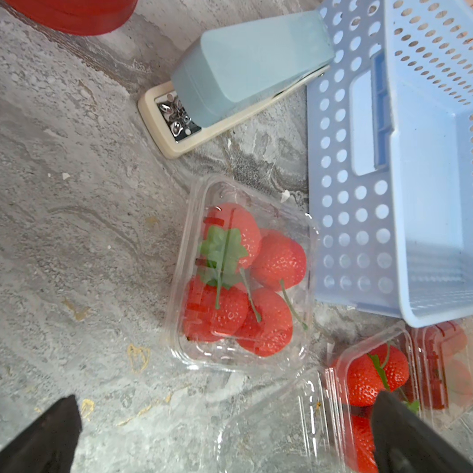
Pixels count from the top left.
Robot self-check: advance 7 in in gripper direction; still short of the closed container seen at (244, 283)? no
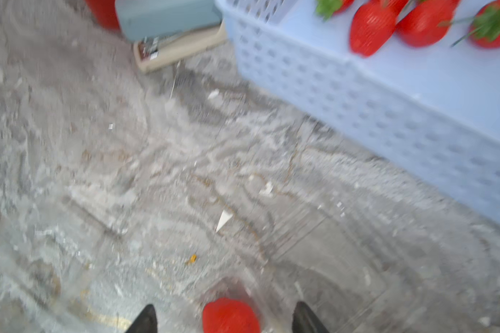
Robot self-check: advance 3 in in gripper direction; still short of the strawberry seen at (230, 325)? no
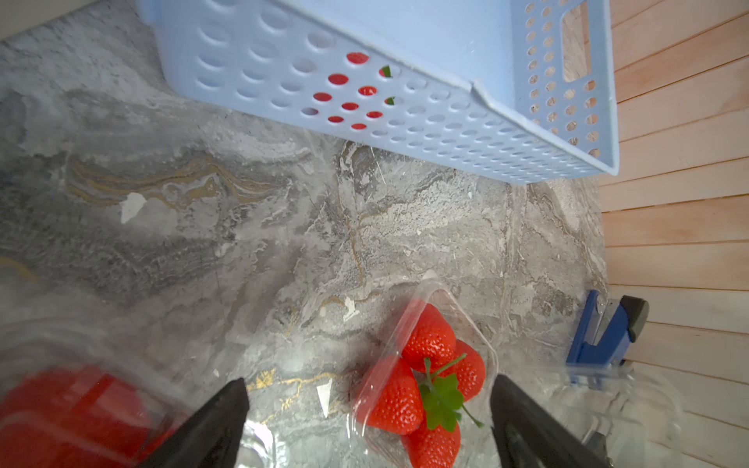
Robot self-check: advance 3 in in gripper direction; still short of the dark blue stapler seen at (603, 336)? yes
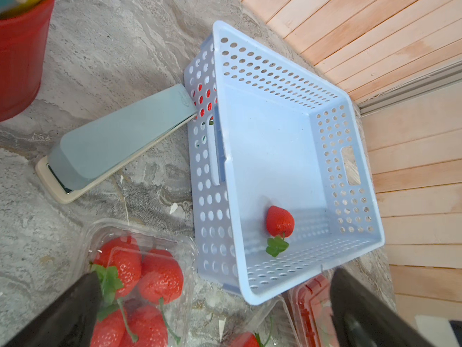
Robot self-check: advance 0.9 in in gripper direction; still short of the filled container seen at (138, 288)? yes
